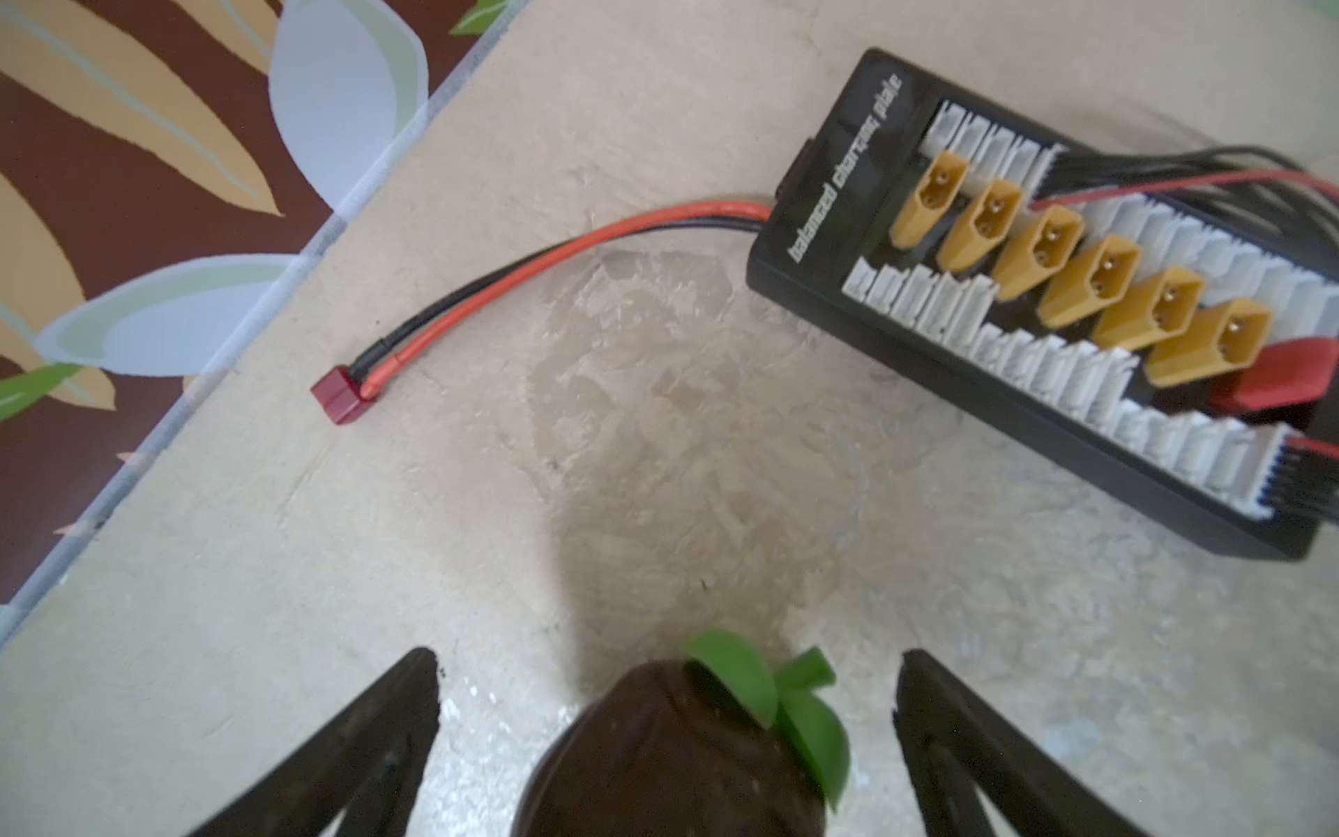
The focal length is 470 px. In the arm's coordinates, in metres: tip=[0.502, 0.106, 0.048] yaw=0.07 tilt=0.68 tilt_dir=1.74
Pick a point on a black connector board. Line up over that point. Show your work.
Black connector board: pixel (1052, 305)
Spot straight below the gripper: (671, 644)
Gap right in the picture ≈ 0.096 m
Gap up in the picture ≈ 0.078 m
Picture right, in the arm's axes = (cos(yaw), sin(yaw)) = (cos(0.07), sin(0.07)) = (0.998, 0.070)
Picture up, in the arm's axes = (-sin(yaw), cos(yaw)) = (-0.070, 0.998)
Move = gap right * picture right + gap up * picture up = 0.096 * (0.998, 0.070) + 0.078 * (-0.070, 0.998) = (0.090, 0.085) m
New position = tip + move = (0.502, 0.106) + (0.090, 0.085) = (0.592, 0.191) m
Distance to move = sqrt(0.090^2 + 0.085^2) = 0.124 m
Already lined up (within 0.02 m)? 0.124 >= 0.02, so no
